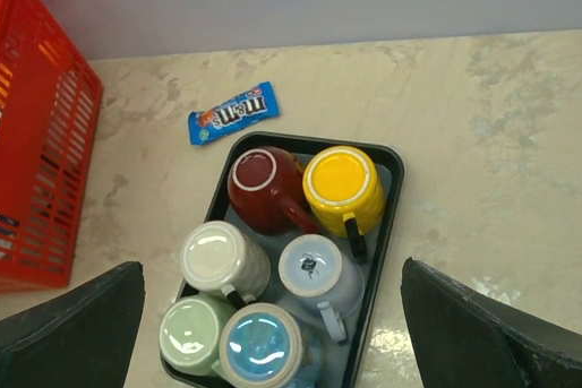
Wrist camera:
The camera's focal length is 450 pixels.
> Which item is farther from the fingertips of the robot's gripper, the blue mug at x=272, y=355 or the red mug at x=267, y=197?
the red mug
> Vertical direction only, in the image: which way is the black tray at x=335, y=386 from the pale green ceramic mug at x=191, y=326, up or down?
down
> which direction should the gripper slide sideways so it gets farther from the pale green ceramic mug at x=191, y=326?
right
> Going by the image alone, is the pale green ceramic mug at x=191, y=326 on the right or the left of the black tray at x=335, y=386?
left
